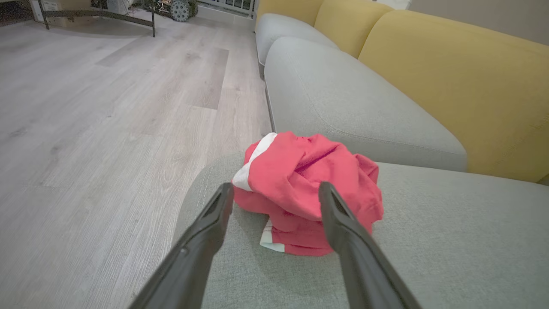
Looking through the camera, point (515, 174) is about 62.3cm away.
Subtracting the depth of point (39, 217) from that of point (313, 53) gives 55.9cm.
The camera sees point (95, 207) at a depth of 58.4cm.
The estimated depth of point (406, 59) from the camera is 104.4cm.
From the lens, point (260, 23) is about 206.8cm away.
Along the camera's viewing axis, point (484, 134) is 66.4cm out.
distance from point (39, 217) to point (515, 174) is roughly 134.0cm
